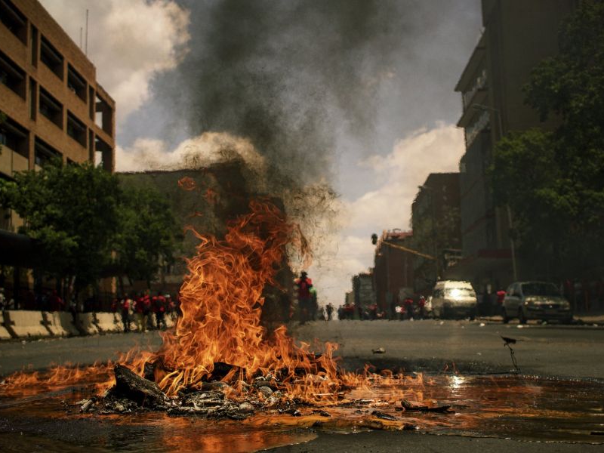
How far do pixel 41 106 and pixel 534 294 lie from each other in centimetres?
3284

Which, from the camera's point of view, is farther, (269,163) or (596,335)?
(596,335)

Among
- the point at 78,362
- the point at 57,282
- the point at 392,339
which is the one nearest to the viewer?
the point at 78,362

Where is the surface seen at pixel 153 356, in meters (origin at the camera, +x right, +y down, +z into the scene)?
(-1.56, 1.37, 8.30)

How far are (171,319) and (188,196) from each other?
3633 cm

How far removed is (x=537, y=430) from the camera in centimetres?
536

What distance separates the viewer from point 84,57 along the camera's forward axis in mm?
55609

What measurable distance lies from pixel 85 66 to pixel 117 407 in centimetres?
5256

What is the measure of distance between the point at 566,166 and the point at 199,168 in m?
23.3

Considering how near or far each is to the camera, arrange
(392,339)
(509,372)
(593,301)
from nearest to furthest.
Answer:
(509,372), (392,339), (593,301)

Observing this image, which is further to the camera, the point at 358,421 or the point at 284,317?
the point at 284,317

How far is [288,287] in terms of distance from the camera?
11.4m

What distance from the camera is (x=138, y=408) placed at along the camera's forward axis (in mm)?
6707

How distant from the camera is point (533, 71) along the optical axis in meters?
28.8

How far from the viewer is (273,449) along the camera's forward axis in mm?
4825

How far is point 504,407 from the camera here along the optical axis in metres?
6.55

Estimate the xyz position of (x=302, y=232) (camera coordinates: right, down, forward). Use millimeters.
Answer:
(6, 72, 10006)

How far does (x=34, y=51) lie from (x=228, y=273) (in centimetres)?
4160

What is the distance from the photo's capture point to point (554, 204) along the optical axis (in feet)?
130

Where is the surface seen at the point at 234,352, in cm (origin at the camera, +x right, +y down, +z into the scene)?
(-71, 132, 829)

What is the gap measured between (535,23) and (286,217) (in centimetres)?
6091

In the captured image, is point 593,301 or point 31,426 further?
point 593,301

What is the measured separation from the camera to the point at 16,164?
142 feet
